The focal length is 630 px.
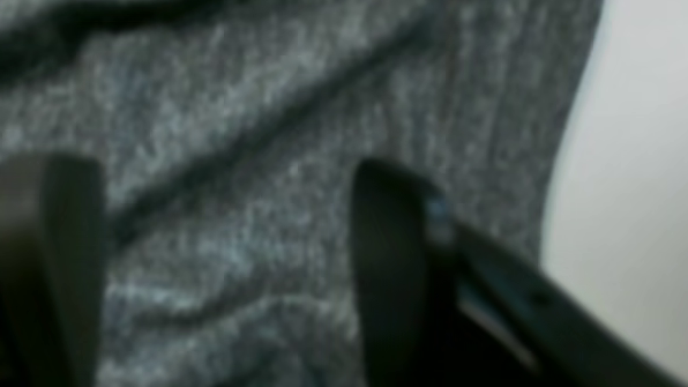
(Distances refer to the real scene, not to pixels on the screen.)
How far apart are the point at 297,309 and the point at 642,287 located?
3.93 inches

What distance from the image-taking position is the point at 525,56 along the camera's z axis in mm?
196

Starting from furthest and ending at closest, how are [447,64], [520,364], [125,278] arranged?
[447,64] > [125,278] > [520,364]

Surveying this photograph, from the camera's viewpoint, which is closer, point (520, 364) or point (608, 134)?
point (520, 364)

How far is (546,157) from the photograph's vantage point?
0.19 meters

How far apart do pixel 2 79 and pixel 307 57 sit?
0.08 meters

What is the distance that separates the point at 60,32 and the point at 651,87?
6.56 inches

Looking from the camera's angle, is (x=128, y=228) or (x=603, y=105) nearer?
(x=128, y=228)

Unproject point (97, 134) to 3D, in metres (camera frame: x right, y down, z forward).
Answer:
(-0.062, -0.015, 0.153)

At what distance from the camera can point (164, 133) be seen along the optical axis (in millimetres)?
158

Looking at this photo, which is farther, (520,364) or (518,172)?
(518,172)

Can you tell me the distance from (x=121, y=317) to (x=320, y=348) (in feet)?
0.16

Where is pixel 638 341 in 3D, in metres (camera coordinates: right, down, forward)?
(0.079, 0.041, 0.186)

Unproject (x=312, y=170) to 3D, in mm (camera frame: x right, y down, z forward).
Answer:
(-9, -6, 171)

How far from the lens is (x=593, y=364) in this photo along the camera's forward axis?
0.227 feet

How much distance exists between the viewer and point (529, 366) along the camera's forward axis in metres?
0.07

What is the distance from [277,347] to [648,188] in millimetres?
117

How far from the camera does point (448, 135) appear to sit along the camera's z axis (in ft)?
0.61

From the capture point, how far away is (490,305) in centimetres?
8.1

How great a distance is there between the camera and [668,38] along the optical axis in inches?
8.22

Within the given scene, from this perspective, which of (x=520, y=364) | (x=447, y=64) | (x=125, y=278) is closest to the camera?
(x=520, y=364)

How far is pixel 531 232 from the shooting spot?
0.608ft

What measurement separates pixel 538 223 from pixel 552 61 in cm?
4.7
